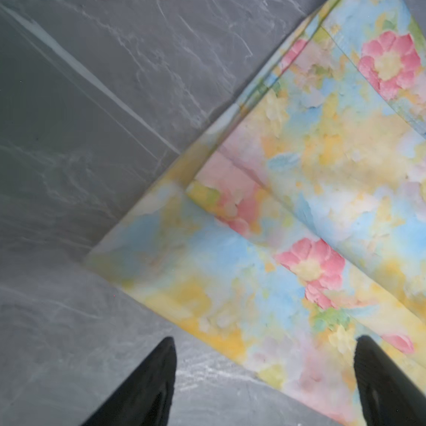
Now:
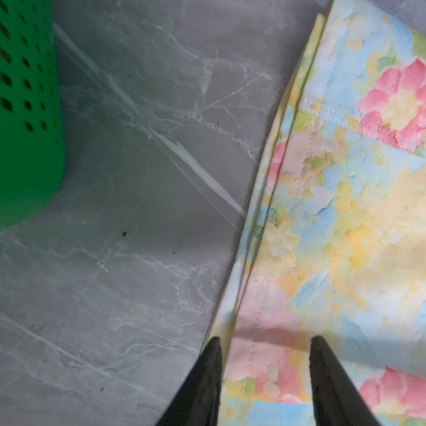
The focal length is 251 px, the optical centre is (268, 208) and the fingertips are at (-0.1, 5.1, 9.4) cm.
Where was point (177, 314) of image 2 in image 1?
[45, 204]
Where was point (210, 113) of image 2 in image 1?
out of view
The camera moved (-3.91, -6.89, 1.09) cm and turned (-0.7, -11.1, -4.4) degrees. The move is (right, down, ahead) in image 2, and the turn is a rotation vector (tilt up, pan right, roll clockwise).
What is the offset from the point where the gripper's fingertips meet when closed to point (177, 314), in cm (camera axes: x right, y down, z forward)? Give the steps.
In image 1: (45, 204)
Lens distortion: small
With the camera's turn undone = (45, 204) rotated by (0.7, 11.1, 4.4) degrees = (121, 189)
Disparity in y = 189 - 314 = -125 px
Pixels from centre = 189 - 208 = -19 px
Depth = (focal length * move down - pixels from centre * move ahead) / disparity = (251 * (-6.89) - (-19) * 1.09) / (-125) = (-1729.39 - (-20.71)) / (-125) = -1708.68 / (-125) = 13.7 cm
Right of the camera: about -4.9 cm
Down from the camera: about 5.4 cm
From the fingertips = (right, down, depth) - fingertips = (-4.9, 5.4, 13.7) - (-0.1, 5.1, 9.4) = (-4.8, 0.3, 4.3) cm
Would closing now pinch that exact spot? no
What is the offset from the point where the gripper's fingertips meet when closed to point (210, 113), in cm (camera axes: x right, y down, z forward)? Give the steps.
In image 1: out of view, so can't triangulate
Depth by eye: about 14.4 cm
Right of the camera: about -3.3 cm
Down from the camera: about -5.1 cm
From the fingertips = (right, down, depth) - fingertips = (-3.3, -5.1, 14.4) - (-0.1, 5.1, 9.4) = (-3.2, -10.2, 5.0) cm
Would closing now pinch that exact spot? no
